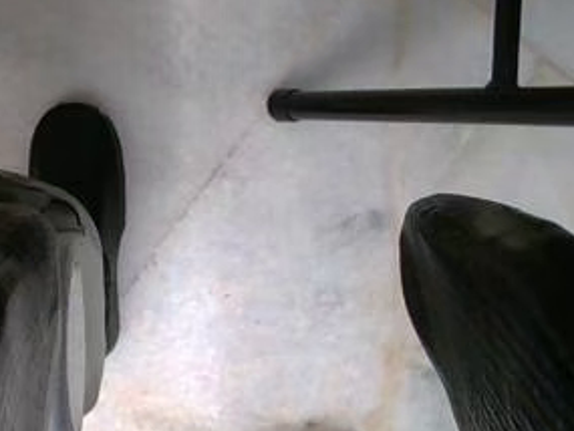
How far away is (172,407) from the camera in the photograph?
2.163 ft

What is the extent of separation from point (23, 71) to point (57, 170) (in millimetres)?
82

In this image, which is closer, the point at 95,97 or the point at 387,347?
the point at 95,97

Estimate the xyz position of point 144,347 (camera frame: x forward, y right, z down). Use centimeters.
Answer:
(64.8, -11.4, 10.5)

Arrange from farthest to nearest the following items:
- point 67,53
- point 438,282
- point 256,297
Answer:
point 256,297 → point 67,53 → point 438,282

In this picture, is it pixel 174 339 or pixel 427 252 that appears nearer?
pixel 427 252

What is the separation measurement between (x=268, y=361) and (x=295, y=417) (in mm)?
52

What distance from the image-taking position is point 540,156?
26.84 inches

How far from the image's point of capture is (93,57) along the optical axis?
60.3cm

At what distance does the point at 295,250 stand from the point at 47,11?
0.877ft

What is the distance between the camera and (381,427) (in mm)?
691

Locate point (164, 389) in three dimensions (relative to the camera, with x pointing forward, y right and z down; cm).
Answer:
(65.6, -9.9, 14.0)

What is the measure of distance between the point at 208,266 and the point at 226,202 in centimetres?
5.3

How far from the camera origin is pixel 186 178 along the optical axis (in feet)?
2.072

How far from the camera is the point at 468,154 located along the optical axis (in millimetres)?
668

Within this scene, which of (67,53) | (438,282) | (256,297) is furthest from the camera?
(256,297)

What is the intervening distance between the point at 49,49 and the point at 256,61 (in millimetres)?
159

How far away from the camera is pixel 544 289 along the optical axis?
0.077 m

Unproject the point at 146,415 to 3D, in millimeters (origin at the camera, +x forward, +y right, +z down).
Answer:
(657, -114, 162)

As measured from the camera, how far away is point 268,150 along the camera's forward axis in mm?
639

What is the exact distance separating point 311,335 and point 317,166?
13.6 centimetres

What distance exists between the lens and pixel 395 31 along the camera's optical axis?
0.642 meters

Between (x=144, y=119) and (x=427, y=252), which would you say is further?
(x=144, y=119)
